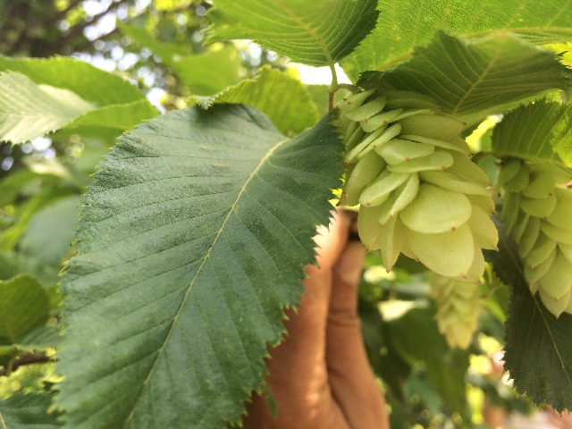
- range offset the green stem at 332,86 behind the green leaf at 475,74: 38 millimetres
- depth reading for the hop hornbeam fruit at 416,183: 184 millimetres
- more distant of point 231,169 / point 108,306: Point 231,169
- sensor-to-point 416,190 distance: 184 millimetres
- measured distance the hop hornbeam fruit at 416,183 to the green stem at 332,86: 48 millimetres
